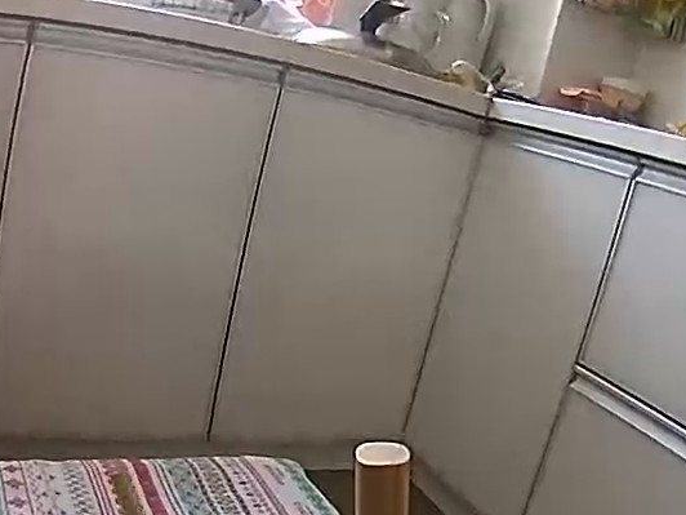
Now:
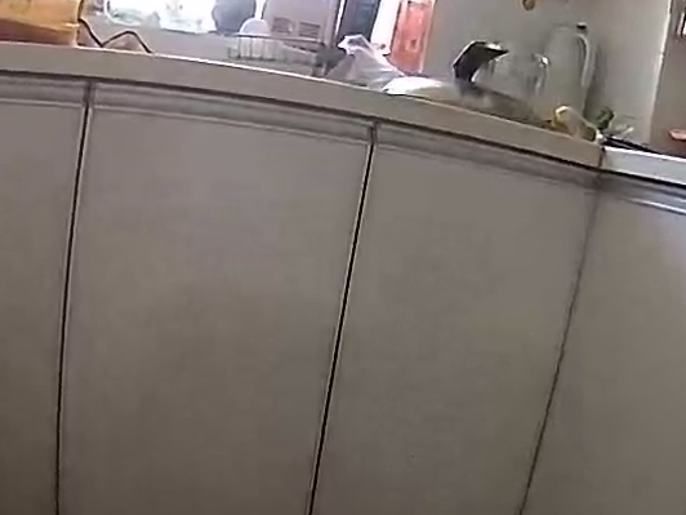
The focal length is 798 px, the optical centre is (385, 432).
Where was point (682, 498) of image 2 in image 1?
[549, 411]
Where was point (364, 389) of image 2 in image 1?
[263, 307]
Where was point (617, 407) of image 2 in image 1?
[492, 331]
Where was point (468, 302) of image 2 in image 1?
[361, 233]
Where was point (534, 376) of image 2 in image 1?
[419, 303]
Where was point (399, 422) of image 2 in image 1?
[294, 340]
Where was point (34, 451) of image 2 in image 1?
out of view
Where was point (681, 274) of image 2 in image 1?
[554, 212]
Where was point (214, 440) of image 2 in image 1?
[127, 351]
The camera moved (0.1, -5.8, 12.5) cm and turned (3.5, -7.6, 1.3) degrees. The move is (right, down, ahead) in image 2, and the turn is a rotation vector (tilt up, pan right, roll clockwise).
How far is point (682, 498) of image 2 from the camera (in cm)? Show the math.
Same point in image 1: (549, 411)
Lens distortion: too large to triangulate
Depth by eye ≈ 105.5 cm
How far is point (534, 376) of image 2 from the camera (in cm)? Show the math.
Same point in image 1: (419, 303)
Lens distortion: small
Corrected for the turn = (419, 303) rotated by (-3.5, 7.6, -1.3) degrees = (523, 349)
Disparity in y = 349 − 376 = -27 px
Pixels from centre = 349 − 432 = -83 px
Depth = (focal length × move down − pixels from centre × move ahead) ÷ disparity = (798 × (-5.8) − (-83) × 12.5) ÷ (-27) = (-4628.4 − (-1037.5)) ÷ (-27) = -3590.9 ÷ (-27) = 133.0 cm
